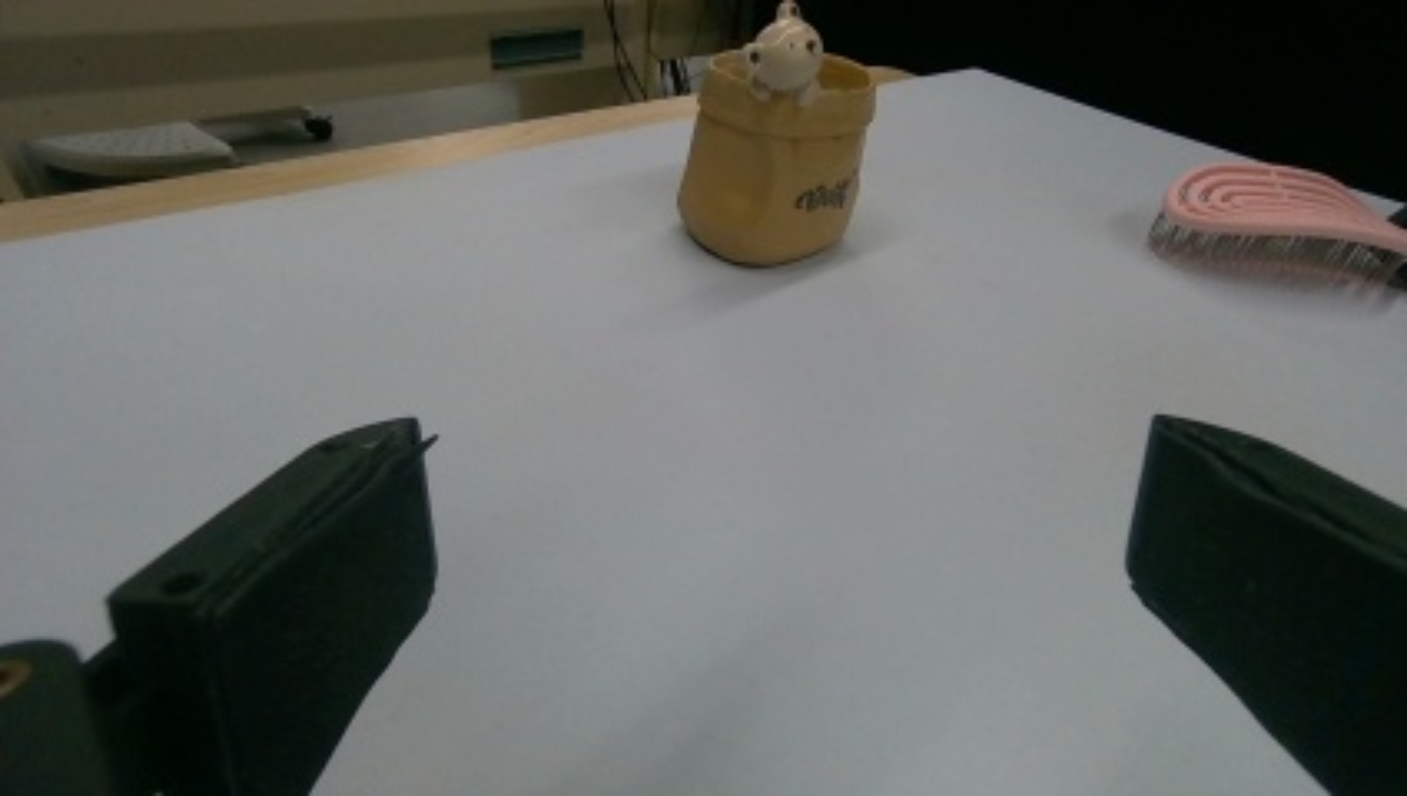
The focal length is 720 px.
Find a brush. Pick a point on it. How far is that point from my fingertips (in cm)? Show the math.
Where the fingertips would meet: pixel (769, 439), depth ≈ 11.2 cm
Brush: pixel (1262, 220), depth ≈ 35.0 cm
Ahead = object depth - fingertip depth = 35.0 - 11.2 = 23.8 cm
Right of the fingertips ≈ 26.6 cm
Down from the fingertips ≈ -9.3 cm
Straight-line distance = sqrt(ahead^2 + right^2 + down^2) = sqrt(23.8^2 + 26.6^2 + (-9.3)^2) = 36.9 cm
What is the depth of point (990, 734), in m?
0.164
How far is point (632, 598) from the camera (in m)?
0.185
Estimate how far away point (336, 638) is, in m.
0.069
